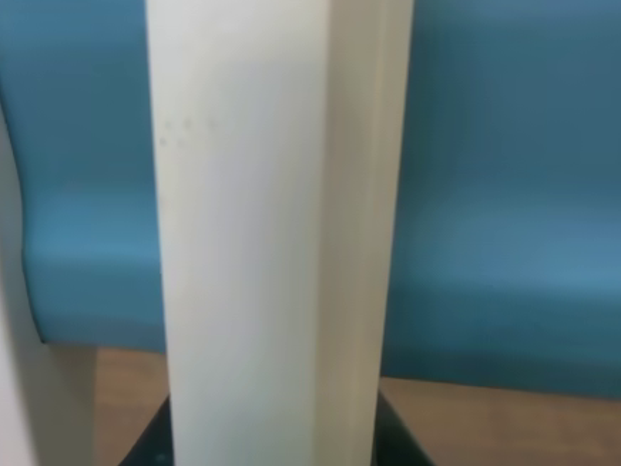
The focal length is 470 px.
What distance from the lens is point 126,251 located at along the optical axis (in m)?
0.077

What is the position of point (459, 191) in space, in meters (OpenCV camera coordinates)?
(0.021, -0.006, 0.069)

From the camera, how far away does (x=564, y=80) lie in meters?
0.064

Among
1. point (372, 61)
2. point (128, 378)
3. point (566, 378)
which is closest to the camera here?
point (372, 61)

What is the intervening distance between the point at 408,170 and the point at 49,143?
2.29 inches

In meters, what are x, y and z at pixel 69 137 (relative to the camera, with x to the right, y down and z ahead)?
(-0.040, -0.016, 0.074)

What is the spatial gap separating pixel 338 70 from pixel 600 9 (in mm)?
38

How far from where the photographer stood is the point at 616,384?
2.84 inches

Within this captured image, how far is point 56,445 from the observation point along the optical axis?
0.320 feet

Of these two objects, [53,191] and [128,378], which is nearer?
[53,191]

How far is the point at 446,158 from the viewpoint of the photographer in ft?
0.222

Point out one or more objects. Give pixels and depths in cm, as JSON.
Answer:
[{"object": "stand", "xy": [559, 184], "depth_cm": 6.8}, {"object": "long white plastic pipette", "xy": [274, 227], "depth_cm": 5.1}]

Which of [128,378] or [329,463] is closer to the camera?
[329,463]

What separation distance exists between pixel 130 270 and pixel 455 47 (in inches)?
2.37

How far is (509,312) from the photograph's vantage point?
7.0 cm

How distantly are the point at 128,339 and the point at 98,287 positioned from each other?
0.44 inches

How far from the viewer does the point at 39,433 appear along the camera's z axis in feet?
0.301

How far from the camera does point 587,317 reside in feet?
0.226
